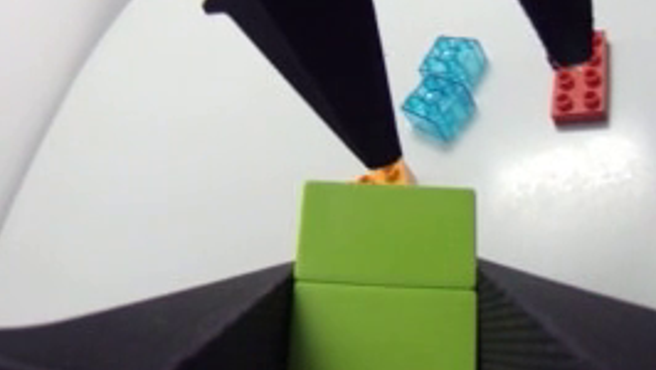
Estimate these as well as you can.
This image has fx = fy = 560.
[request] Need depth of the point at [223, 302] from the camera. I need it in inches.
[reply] Approximately 3.0 inches
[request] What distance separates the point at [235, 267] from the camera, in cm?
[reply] Approximately 37.1 centimeters
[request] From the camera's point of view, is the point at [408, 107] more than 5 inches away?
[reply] Yep
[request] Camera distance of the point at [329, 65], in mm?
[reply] Approximately 158 millimeters
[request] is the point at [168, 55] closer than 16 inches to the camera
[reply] Nope
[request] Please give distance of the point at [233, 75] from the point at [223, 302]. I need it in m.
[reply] Approximately 0.462 meters
